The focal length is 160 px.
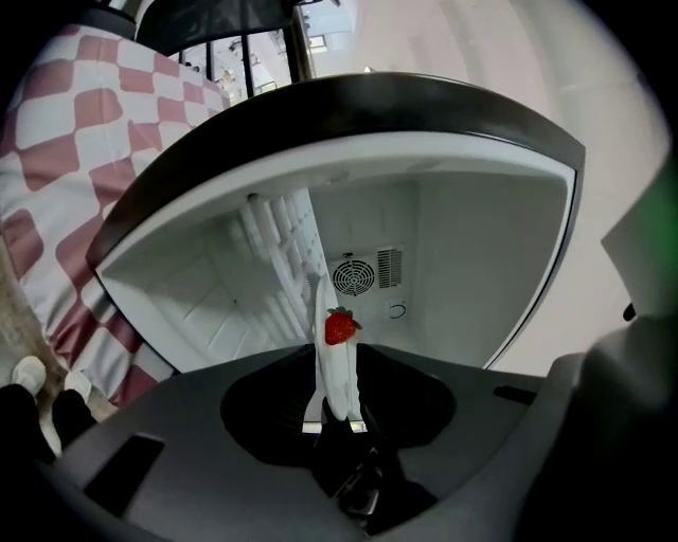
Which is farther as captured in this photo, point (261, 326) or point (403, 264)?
point (261, 326)

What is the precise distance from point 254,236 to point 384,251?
0.234 metres

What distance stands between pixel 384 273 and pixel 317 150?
0.926 ft

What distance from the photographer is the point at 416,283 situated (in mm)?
306

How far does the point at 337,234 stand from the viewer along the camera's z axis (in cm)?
26.4

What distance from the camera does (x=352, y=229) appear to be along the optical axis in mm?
260

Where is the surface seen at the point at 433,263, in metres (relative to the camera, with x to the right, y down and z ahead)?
(0.153, -0.010, 0.235)

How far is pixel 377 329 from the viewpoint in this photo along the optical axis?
1.246ft

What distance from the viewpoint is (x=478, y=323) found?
149mm

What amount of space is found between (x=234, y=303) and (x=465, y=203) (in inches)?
16.49

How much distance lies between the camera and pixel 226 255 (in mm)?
273

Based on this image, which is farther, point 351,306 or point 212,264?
point 351,306

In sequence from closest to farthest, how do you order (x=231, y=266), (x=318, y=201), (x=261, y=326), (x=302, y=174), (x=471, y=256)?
1. (x=302, y=174)
2. (x=471, y=256)
3. (x=318, y=201)
4. (x=231, y=266)
5. (x=261, y=326)

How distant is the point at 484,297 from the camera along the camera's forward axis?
13.7cm

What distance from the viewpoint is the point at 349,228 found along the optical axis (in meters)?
0.259

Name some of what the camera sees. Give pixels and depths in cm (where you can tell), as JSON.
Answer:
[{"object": "open fridge", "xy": [477, 264], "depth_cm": 14.3}, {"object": "plate", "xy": [336, 371]}]

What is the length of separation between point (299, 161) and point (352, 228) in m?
0.221

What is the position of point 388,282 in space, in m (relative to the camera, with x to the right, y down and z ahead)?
(0.101, 0.026, 0.315)
